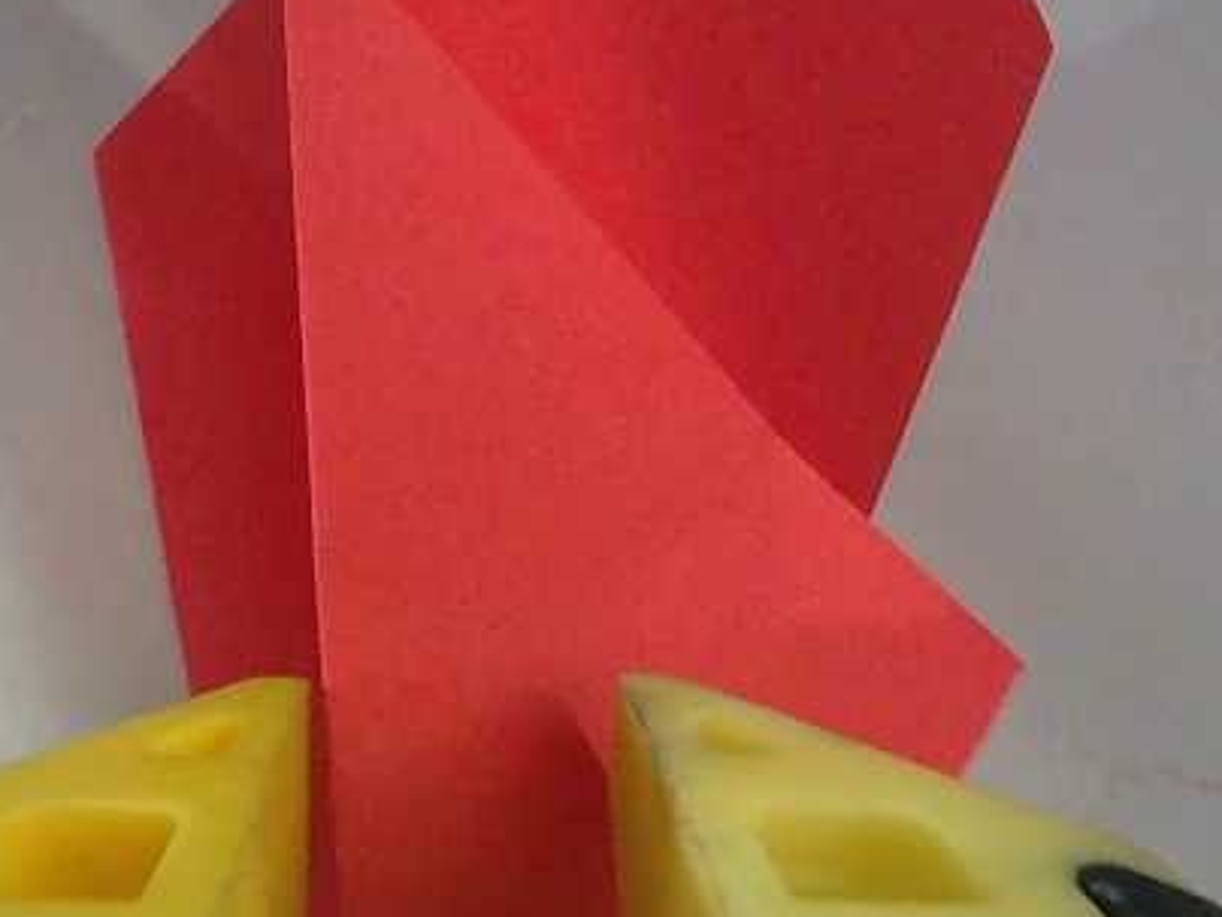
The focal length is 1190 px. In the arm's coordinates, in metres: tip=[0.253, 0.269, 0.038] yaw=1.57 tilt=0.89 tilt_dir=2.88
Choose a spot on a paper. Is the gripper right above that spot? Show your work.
Paper: at (539, 301)
Where the gripper would land: (467, 740)
Gap right in the image ≈ 0.004 m
Gap up in the image ≈ 0.036 m
Image right, in the arm's axes = (cos(yaw), sin(yaw)) = (cos(1.57), sin(1.57)) = (0.001, 1.000)
Image up, in the arm's axes = (-sin(yaw), cos(yaw)) = (-1.000, 0.001)
Move = gap right × image right + gap up × image up = 0.004 × (0.001, 1.000) + 0.036 × (-1.000, 0.001) = (-0.036, 0.004) m
Goal = tip + move = (0.253, 0.269) + (-0.036, 0.004) = (0.217, 0.273) m
Distance to move = √((-0.036)² + 0.004²) = 0.036 m
Lined up (within 0.02 m)? 0.036 ≥ 0.02, so no
